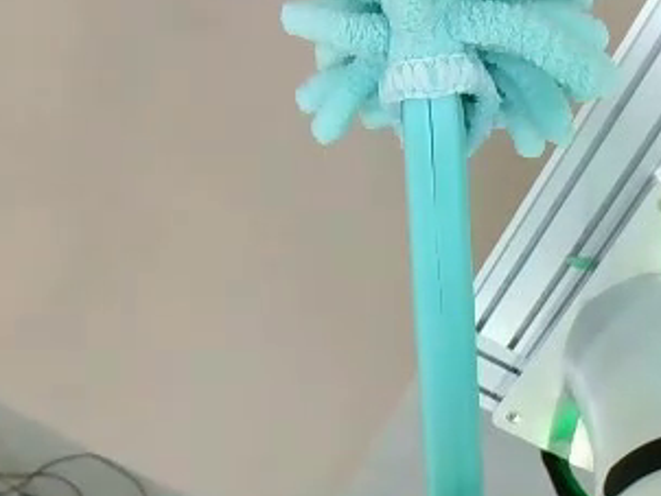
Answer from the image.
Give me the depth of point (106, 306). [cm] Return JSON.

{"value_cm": 48.5}

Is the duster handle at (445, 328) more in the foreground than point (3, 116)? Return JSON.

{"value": true}

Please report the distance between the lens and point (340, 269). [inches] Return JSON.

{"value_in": 17.3}

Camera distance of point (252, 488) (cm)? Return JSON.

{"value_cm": 52.4}

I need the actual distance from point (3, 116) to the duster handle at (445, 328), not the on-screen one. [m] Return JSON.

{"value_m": 0.398}

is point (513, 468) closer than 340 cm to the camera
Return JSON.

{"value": true}

